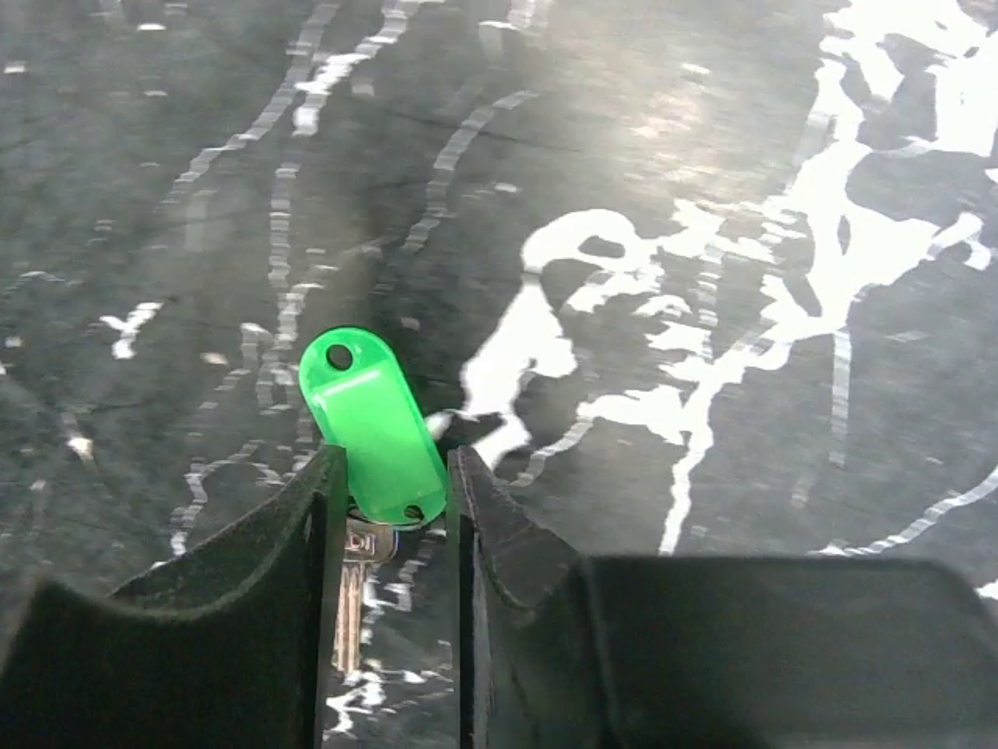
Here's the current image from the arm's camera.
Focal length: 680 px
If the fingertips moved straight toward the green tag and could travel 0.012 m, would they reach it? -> Nope
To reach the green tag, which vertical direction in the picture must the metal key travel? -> up
